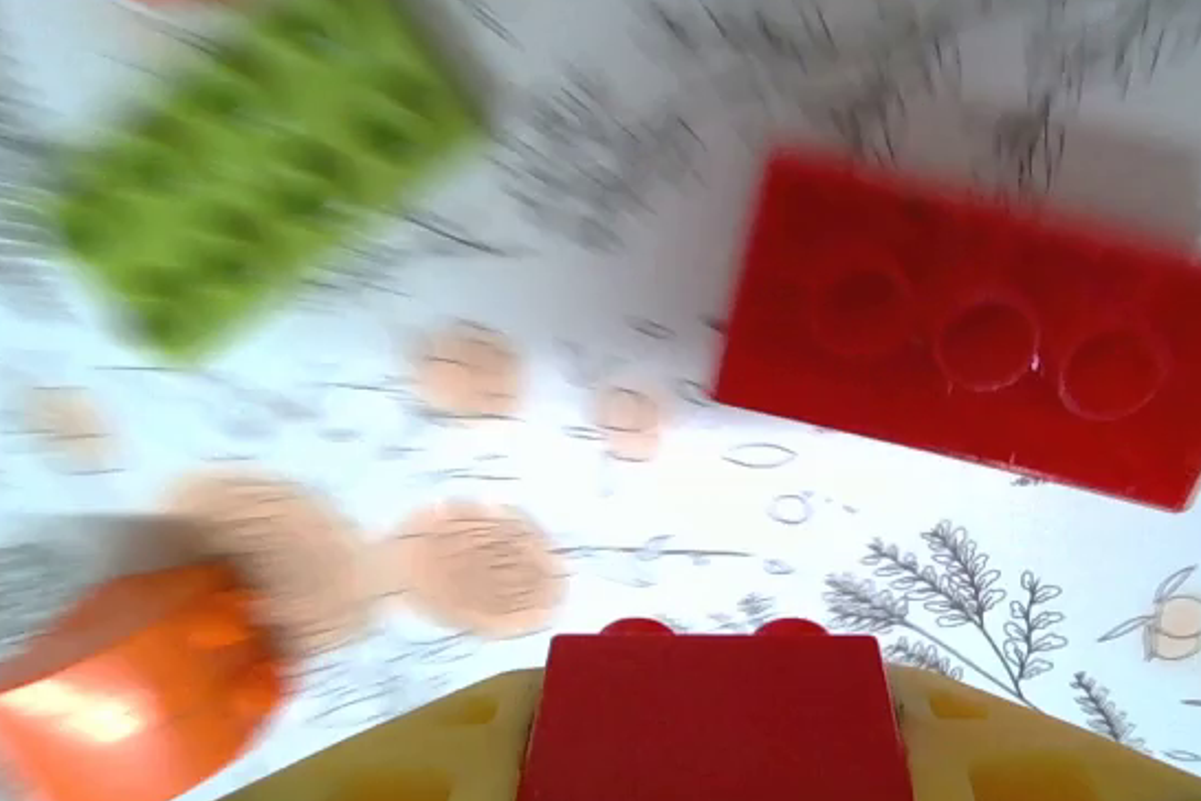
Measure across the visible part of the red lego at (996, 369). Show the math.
Actual span ≈ 3.1 cm
Endpoints: (974, 461), (1032, 222)
Span in the image = √((1032 − 974)² + (461 − 222)²) = 246 px
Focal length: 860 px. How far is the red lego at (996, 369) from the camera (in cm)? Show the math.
Depth = focal length × actual span ÷ span in the image = 860 × 3.1 ÷ 246 = 10.8 cm
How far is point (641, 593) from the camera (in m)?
0.151
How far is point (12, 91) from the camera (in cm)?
12.5
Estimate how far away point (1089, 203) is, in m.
0.118
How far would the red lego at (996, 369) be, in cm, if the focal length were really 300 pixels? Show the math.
Depth = focal length × actual span ÷ span in the image = 300 × 3.1 ÷ 246 = 3.8 cm
